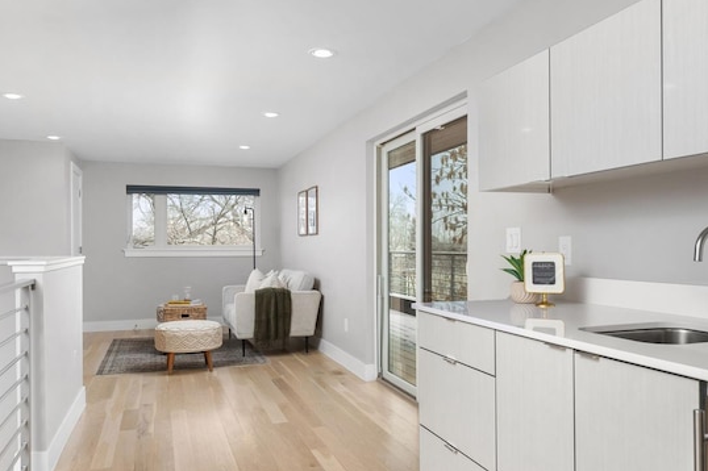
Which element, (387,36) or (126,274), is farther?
(126,274)

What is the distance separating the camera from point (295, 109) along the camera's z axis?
5130 millimetres

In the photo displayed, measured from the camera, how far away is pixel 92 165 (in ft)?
26.8

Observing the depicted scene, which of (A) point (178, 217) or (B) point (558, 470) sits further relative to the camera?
(A) point (178, 217)

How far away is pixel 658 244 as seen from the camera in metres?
2.10

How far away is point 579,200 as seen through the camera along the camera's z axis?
2.50m

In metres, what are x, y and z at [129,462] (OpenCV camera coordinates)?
(-1.17, 1.18, 3.15)

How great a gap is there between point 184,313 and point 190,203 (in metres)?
2.15

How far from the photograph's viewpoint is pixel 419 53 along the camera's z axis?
3.67m

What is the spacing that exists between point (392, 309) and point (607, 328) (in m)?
3.10

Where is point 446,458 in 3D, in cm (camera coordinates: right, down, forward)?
(35, 83, 221)

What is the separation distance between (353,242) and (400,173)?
0.96 meters

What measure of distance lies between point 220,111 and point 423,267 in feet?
7.60

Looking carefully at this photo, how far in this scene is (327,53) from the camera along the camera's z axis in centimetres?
366

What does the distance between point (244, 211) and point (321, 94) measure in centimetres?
422

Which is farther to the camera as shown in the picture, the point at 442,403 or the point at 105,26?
the point at 105,26

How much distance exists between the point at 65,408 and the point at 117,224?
498 centimetres

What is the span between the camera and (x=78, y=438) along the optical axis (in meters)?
3.57

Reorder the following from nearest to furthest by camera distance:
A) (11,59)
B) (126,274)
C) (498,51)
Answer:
(498,51), (11,59), (126,274)

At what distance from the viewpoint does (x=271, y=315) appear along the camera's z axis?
6173 millimetres

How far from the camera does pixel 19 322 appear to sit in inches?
120

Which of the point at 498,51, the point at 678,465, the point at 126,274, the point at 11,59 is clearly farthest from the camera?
the point at 126,274

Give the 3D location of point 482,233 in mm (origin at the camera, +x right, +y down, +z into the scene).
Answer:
(692, -10, 3220)
